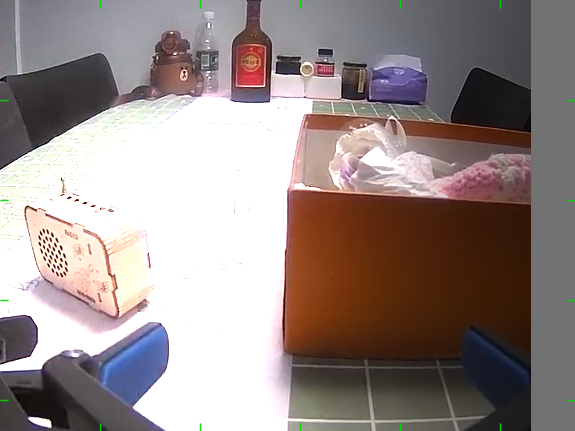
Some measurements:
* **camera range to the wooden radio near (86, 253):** 31.0 cm
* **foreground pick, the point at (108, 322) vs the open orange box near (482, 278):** The open orange box near (482, 278)
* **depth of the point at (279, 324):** 32.6 cm
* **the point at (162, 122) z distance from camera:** 89.6 cm
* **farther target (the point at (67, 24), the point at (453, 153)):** The point at (67, 24)
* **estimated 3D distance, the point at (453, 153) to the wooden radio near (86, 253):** 35.5 cm
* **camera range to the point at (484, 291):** 25.8 cm
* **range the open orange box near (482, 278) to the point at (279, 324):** 14.7 cm
